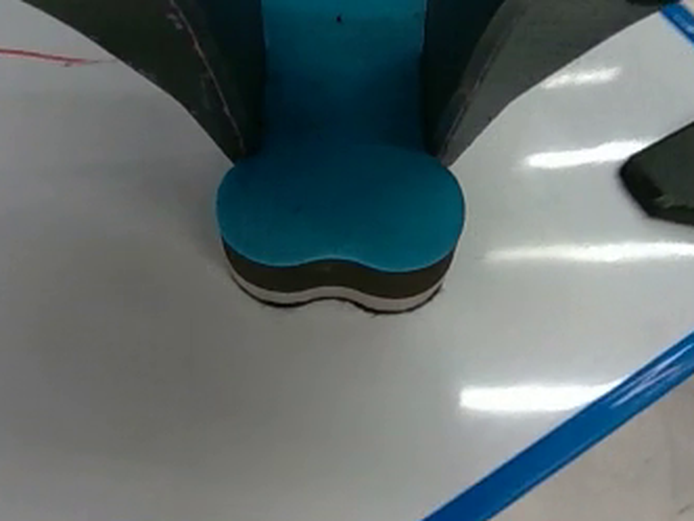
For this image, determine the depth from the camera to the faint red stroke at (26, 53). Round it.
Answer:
17 cm
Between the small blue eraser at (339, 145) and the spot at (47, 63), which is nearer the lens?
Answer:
the small blue eraser at (339, 145)
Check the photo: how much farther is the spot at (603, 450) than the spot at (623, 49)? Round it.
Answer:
16 cm
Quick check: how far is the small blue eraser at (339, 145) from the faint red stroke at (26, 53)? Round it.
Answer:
8 cm
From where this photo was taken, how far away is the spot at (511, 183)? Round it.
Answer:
16 cm
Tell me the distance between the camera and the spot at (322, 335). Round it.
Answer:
14 cm
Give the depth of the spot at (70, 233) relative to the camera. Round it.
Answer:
15 cm
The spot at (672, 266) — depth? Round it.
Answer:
15 cm
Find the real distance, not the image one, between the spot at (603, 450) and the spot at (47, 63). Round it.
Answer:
26 cm
